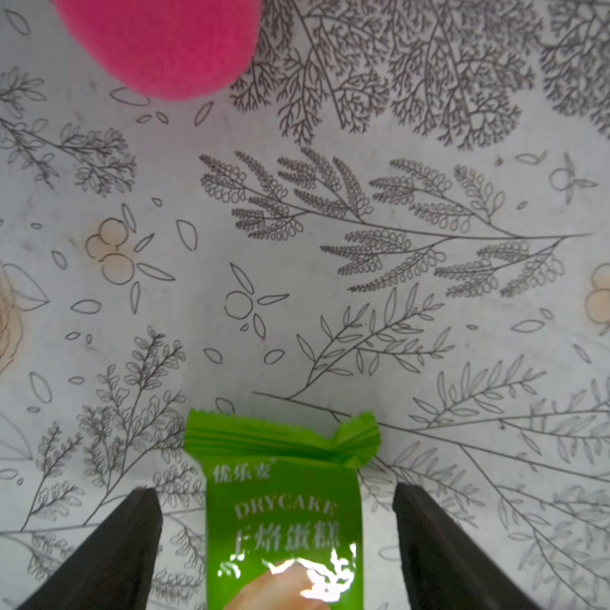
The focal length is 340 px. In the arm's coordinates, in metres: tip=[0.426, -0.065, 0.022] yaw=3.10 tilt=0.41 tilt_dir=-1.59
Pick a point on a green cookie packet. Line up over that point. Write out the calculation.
Green cookie packet: pixel (282, 486)
Where the gripper would land: (269, 500)
Error right in the image: about 0.004 m
Error up in the image: about 0.006 m
Image right, in the arm's axes = (cos(yaw), sin(yaw)) = (cos(3.10), sin(3.10)) = (-0.999, 0.042)
Image up, in the arm's axes = (-sin(yaw), cos(yaw)) = (-0.042, -0.999)
Move = error right * image right + error up * image up = 0.004 * (-0.999, 0.042) + 0.006 * (-0.042, -0.999) = (-0.004, -0.006) m
New position = tip + move = (0.426, -0.065) + (-0.004, -0.006) = (0.422, -0.071) m
Distance to move = sqrt((-0.004)^2 + (-0.006)^2) = 0.007 m
Lined up already (within 0.02 m)? 0.007 < 0.02, so yes
